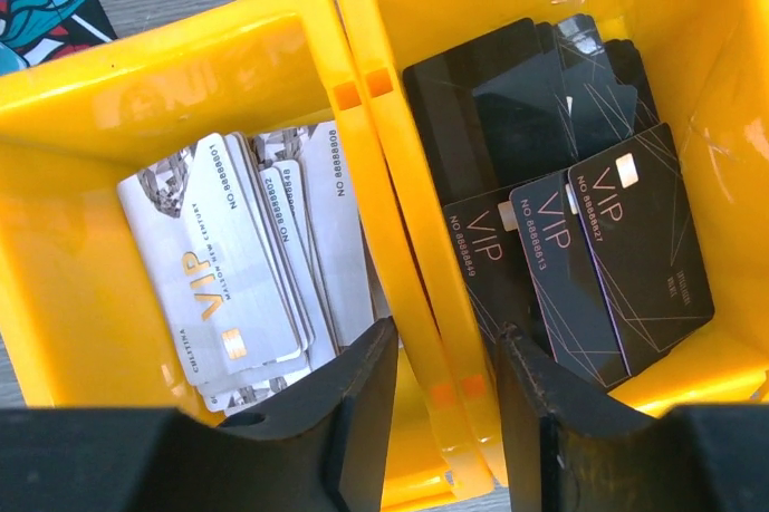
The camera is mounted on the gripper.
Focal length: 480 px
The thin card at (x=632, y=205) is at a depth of 17.1 centimeters.
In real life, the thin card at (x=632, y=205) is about 7.4 centimeters long.
